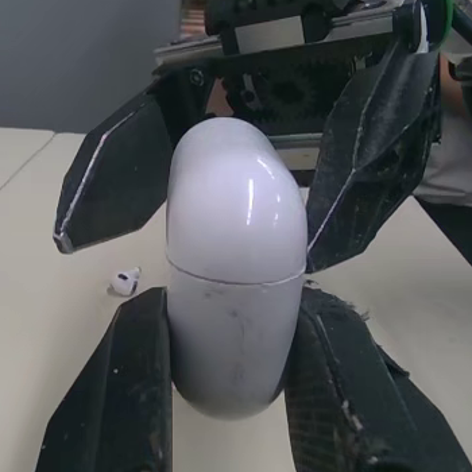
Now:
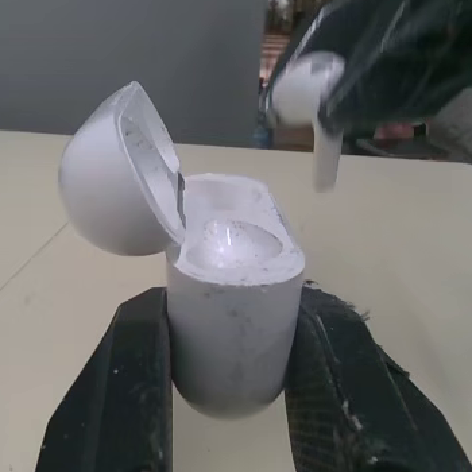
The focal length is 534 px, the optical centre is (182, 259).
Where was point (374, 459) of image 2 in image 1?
on the gripper
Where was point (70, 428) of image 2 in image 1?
on the gripper
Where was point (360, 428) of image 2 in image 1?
on the gripper
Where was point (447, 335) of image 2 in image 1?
hidden
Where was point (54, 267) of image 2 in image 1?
out of view
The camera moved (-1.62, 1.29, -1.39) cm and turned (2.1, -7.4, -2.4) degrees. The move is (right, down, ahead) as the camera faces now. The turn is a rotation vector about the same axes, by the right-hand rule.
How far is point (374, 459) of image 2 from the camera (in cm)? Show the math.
In image 1: it moves with the camera, so can't triangulate
Depth by eye ≈ 5.8 cm
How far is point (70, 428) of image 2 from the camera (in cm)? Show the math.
In image 1: it moves with the camera, so can't triangulate
Depth by eye ≈ 6.3 cm
